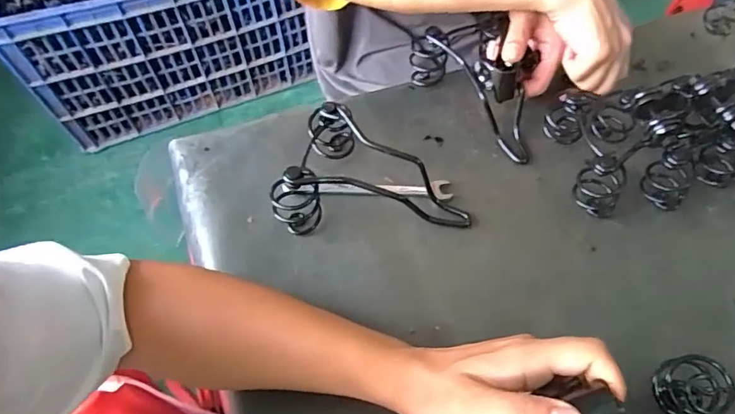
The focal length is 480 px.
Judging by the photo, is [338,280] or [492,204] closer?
[338,280]

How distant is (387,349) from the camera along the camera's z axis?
327 mm

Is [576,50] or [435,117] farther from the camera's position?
[435,117]

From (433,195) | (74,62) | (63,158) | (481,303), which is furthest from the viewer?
(63,158)

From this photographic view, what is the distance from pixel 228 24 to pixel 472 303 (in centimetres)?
118.1

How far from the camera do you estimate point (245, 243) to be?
466 mm

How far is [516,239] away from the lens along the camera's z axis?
457mm

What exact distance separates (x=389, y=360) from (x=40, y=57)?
4.217ft

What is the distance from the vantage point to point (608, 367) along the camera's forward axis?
0.852 feet

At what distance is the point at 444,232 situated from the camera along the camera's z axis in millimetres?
462

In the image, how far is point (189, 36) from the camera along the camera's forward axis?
1.33m

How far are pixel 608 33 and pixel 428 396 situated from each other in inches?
15.21

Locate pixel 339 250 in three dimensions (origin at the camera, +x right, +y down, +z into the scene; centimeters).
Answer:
(-2.4, 4.2, 45.4)

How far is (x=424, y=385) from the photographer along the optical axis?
0.29 m

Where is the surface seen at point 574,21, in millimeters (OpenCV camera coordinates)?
(203, -180, 462)

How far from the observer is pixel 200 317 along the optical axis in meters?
0.36

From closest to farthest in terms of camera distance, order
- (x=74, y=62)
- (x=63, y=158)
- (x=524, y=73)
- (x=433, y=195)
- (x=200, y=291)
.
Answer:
(x=200, y=291) → (x=433, y=195) → (x=524, y=73) → (x=74, y=62) → (x=63, y=158)

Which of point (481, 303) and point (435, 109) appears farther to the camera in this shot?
point (435, 109)

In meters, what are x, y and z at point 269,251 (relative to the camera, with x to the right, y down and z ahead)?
(-0.089, 0.043, 0.458)

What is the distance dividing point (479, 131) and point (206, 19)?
102.7 cm

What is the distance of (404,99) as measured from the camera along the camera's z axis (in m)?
0.57

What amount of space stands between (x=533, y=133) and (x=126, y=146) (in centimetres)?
130.3

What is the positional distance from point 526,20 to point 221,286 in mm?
394
